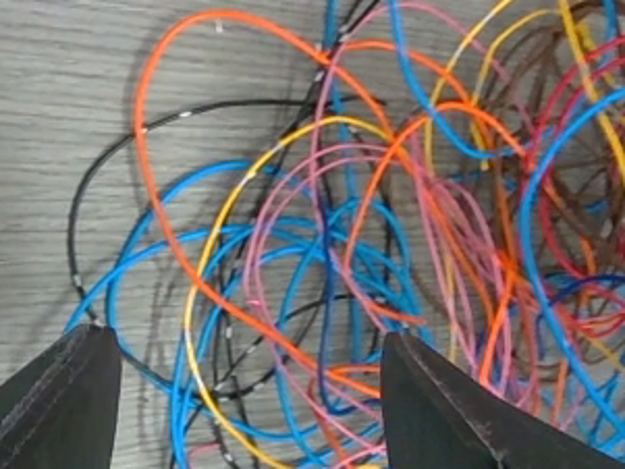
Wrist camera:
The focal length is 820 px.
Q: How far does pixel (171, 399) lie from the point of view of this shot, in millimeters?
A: 228mm
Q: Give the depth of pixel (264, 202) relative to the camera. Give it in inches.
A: 9.7in
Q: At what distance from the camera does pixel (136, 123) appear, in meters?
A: 0.219m
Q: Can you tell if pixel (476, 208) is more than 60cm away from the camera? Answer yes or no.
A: No
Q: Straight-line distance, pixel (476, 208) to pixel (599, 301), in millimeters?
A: 71mm
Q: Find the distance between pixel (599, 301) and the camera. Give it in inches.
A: 12.6in
